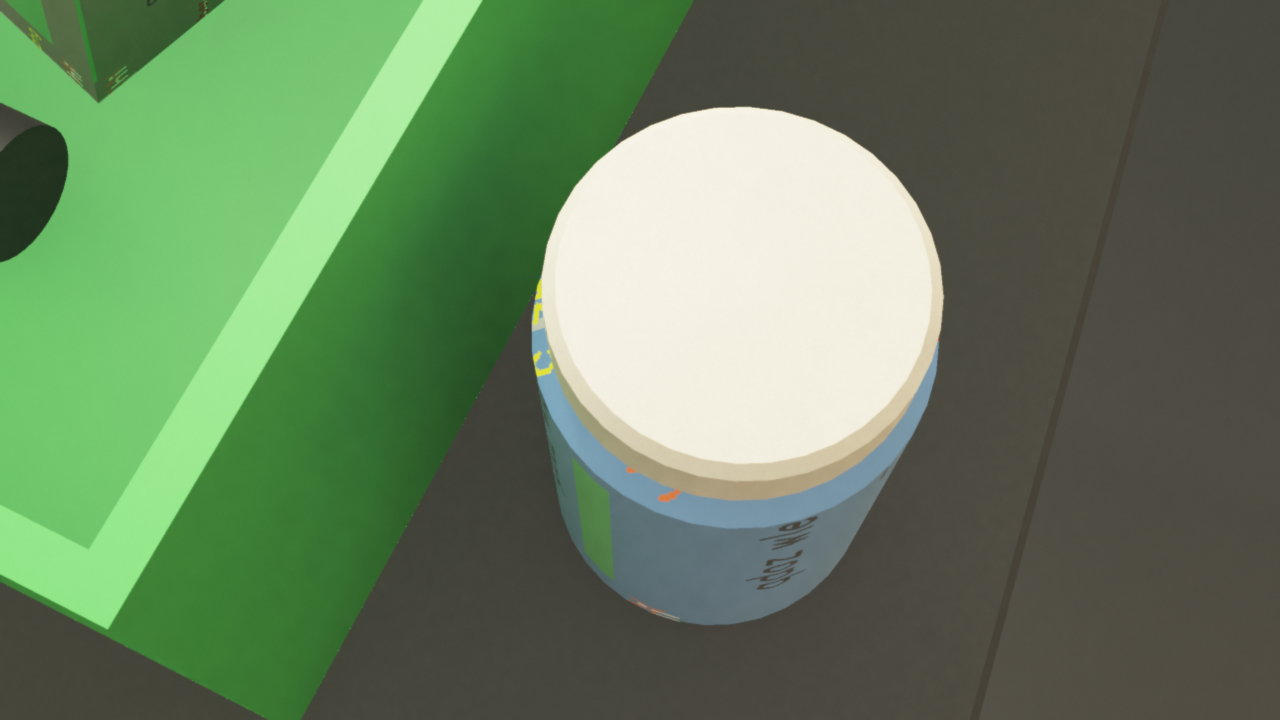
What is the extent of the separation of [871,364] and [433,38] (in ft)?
0.258

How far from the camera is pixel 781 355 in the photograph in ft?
0.758

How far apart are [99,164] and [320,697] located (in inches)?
5.04

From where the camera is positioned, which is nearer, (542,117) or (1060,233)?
(542,117)

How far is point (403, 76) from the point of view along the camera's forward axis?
234 millimetres

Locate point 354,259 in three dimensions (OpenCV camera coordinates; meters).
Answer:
(-0.041, -0.014, 0.235)

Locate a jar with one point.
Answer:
[731, 357]

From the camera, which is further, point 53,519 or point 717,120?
point 53,519

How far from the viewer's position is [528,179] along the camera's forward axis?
30.6cm

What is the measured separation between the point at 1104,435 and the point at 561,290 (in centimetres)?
89.9

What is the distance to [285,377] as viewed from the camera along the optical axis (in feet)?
0.751

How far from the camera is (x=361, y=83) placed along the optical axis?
1.197 feet

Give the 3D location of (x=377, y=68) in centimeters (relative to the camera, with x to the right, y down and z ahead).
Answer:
(-5.9, -6.6, 36.6)

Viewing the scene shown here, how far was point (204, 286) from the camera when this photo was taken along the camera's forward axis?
13.73 inches

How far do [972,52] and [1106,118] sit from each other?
0.110 ft

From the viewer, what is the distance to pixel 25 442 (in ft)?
1.106

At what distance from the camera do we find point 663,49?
14.48 inches

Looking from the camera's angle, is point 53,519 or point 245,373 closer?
point 245,373
